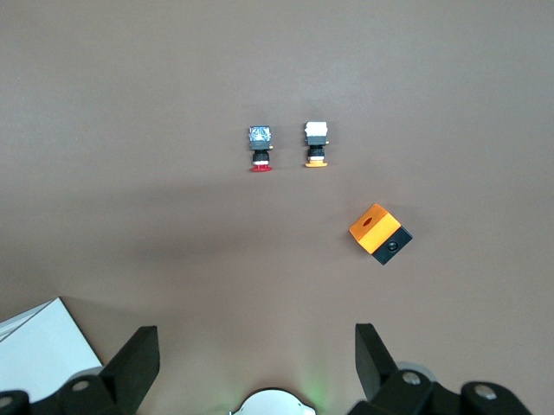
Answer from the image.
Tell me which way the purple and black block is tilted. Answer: The block is orange and black, not purple.
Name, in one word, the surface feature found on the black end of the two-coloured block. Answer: Hole
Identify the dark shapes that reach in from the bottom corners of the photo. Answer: They appear to be the black fingers of the robot's gripper.
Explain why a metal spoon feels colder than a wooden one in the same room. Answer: Metal conducts heat away from your hand faster than wood does.
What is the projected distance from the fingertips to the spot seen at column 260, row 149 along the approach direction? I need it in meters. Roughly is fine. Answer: 0.43m.
